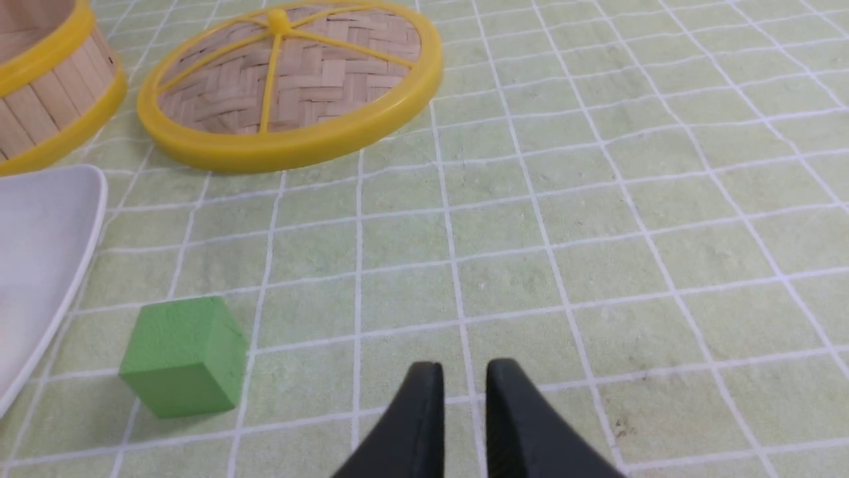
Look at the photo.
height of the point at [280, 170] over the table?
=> 0.000 meters
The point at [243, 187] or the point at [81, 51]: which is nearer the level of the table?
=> the point at [243, 187]
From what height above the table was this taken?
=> 0.216 meters
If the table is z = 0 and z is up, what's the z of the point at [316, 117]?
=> 0.019 meters
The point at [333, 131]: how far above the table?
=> 0.015 meters
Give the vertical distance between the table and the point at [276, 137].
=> 0.017 meters
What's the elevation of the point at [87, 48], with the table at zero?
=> 0.047 meters
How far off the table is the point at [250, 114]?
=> 0.023 meters
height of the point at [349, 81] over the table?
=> 0.023 meters
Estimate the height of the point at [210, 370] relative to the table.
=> 0.029 meters
